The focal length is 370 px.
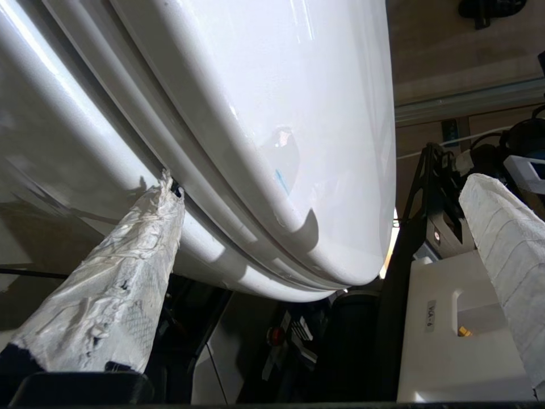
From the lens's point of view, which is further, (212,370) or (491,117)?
(491,117)

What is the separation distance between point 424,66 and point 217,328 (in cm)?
178.8

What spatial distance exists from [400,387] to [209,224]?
0.302 m

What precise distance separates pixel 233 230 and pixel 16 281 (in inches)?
17.56

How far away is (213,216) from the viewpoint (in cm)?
13.6

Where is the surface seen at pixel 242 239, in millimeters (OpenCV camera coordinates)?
(-12, 14, 147)

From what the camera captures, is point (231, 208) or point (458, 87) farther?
point (458, 87)

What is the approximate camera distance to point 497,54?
161.9 centimetres

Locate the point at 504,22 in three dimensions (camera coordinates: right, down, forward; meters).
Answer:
(1.016, -0.797, 1.565)

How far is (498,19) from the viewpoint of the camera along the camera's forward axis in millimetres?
1571

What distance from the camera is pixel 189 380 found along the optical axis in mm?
357

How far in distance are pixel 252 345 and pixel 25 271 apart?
296 mm

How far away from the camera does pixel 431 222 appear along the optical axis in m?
0.527

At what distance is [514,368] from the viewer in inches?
11.45

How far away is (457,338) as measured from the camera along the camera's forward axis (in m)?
0.346

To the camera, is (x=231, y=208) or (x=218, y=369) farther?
(x=218, y=369)

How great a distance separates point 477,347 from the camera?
32.6 cm
